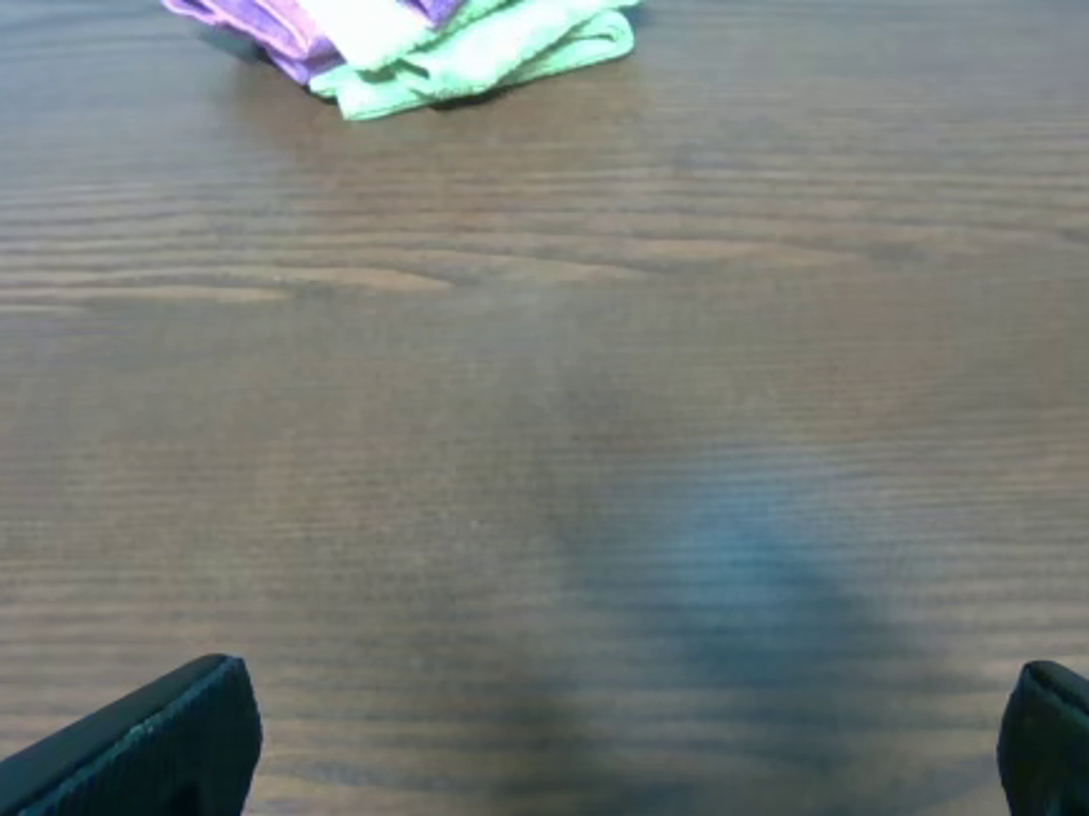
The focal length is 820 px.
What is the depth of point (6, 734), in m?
0.205
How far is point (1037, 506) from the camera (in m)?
0.244
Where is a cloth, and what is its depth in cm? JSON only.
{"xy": [446, 71], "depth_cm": 36.8}
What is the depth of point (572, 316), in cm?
29.6
